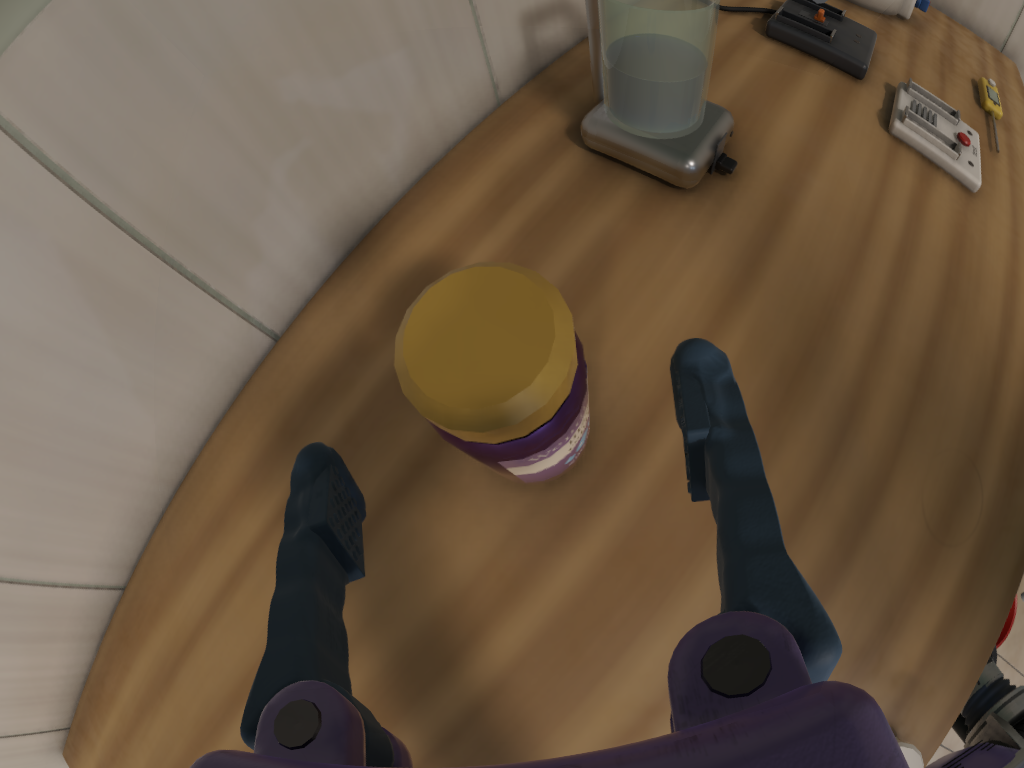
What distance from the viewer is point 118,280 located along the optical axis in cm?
16.6

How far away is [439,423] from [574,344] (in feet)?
0.139

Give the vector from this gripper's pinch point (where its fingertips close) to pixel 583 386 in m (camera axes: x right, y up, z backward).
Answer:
(0.025, 0.014, -0.010)

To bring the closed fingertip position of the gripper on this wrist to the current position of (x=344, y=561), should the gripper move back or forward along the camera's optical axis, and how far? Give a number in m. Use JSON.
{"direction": "back", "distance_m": 0.029}

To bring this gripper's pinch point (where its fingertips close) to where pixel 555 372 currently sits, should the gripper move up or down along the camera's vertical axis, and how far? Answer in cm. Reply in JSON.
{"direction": "up", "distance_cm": 1.7}

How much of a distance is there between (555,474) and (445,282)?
109 millimetres

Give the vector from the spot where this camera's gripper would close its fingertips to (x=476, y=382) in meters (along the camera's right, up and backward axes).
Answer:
(-0.007, 0.015, 0.016)

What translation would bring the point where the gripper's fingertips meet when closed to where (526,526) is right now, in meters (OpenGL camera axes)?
(0.009, -0.056, -0.083)

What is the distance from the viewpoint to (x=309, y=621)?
0.249 ft

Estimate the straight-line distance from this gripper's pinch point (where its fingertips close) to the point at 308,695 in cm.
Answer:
9.2

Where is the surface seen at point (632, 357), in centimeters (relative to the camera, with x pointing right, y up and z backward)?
(6.4, 1.4, -23.6)

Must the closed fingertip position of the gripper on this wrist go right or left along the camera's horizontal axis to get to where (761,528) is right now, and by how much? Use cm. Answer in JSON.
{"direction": "right", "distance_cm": 4.3}

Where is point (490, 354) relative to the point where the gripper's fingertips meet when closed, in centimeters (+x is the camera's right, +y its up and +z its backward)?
(-0.4, 2.2, 1.4)

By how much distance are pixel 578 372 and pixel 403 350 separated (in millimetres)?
54

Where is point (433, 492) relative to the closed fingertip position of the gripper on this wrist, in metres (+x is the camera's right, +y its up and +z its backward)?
(-0.039, -0.042, -0.097)

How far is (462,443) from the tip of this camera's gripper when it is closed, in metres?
0.016

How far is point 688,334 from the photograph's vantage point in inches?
9.23

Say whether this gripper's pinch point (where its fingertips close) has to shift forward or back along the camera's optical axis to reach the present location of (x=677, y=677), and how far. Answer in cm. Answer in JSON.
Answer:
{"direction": "back", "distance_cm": 8.8}

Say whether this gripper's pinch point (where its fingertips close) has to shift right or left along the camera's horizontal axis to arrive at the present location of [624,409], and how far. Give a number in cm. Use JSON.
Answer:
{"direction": "right", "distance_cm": 5.9}

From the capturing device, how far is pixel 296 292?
0.917ft
